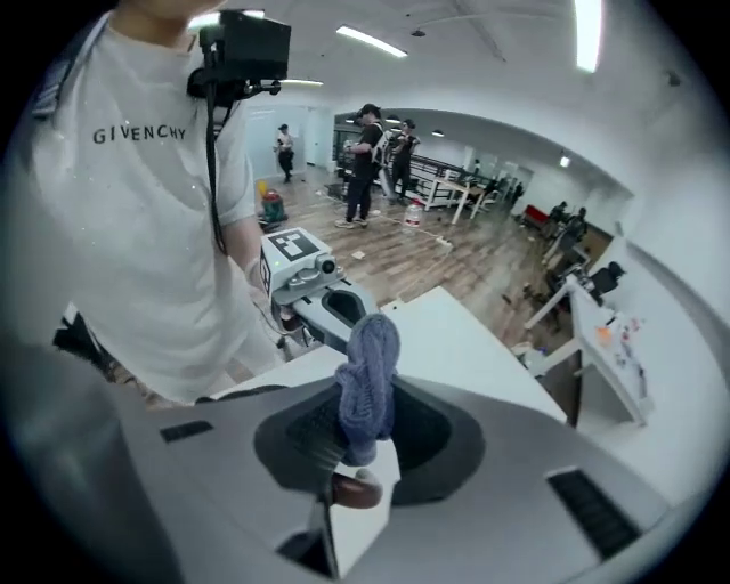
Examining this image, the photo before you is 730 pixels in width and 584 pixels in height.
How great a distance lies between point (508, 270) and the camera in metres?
2.389

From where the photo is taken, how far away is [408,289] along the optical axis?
184.3 cm

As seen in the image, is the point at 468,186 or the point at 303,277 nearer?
the point at 303,277

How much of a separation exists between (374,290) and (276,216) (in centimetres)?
211.4

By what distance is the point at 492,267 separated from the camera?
7.804 ft

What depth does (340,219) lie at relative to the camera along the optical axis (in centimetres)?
283.0

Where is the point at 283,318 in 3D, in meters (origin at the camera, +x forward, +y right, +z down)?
(0.193, -0.102, 0.035)

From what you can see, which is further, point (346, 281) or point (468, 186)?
point (468, 186)

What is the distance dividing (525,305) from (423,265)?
155.6 cm

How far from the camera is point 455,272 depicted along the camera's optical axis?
216.4cm

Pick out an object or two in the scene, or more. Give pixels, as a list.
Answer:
- cloth (371,366)

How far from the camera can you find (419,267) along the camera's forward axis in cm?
213.7

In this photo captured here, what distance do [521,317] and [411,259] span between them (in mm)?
1630

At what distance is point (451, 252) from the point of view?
8.210ft

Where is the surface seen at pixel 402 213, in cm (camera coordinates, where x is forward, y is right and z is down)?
(327.2, 66.7, -153.1)

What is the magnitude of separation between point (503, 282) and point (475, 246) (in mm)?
904

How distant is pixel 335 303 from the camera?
0.218 metres

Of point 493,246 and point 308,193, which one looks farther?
point 308,193
